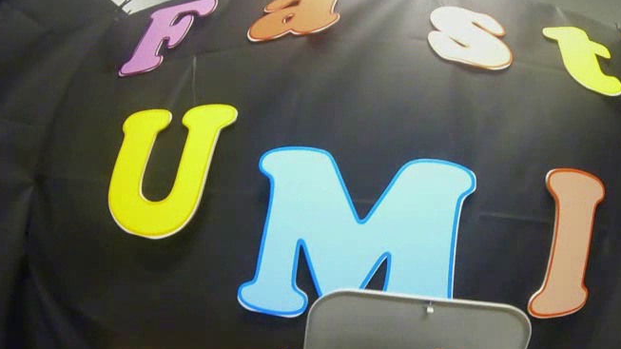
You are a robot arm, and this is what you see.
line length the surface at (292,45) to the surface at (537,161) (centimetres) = 54.2
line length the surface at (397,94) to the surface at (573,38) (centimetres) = 55.6
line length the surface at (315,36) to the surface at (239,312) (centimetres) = 62.5
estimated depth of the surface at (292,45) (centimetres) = 60.5
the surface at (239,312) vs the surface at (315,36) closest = surface at (239,312)
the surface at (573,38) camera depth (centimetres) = 47.9
